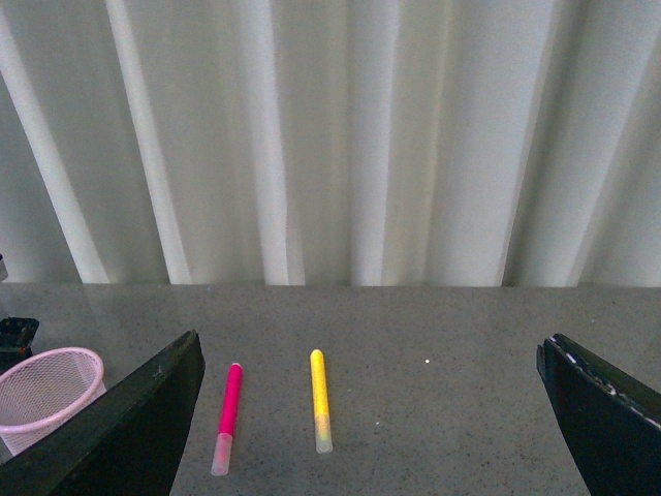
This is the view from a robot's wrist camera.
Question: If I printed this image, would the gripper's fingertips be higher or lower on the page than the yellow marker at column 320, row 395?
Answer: higher

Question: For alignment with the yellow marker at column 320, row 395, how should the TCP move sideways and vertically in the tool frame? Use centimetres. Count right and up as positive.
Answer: [-2.0, -28.2]

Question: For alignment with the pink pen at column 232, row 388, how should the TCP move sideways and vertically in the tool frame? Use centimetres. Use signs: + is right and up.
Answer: [-11.6, -28.3]

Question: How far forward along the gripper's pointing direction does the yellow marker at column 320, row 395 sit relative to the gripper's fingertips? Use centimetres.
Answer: 22.9

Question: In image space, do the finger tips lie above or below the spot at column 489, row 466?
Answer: above

